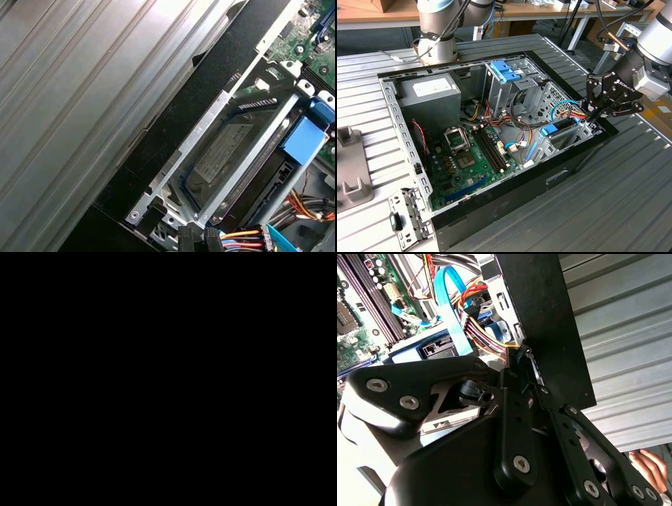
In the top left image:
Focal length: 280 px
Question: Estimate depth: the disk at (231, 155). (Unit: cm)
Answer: Approx. 24 cm.

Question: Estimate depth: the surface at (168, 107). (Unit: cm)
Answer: Approx. 16 cm.

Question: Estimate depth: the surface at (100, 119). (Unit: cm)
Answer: Approx. 33 cm.

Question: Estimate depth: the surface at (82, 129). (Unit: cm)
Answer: Approx. 33 cm.

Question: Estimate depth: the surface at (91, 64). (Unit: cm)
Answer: Approx. 33 cm.

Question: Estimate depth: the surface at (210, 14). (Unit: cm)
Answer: Approx. 34 cm.

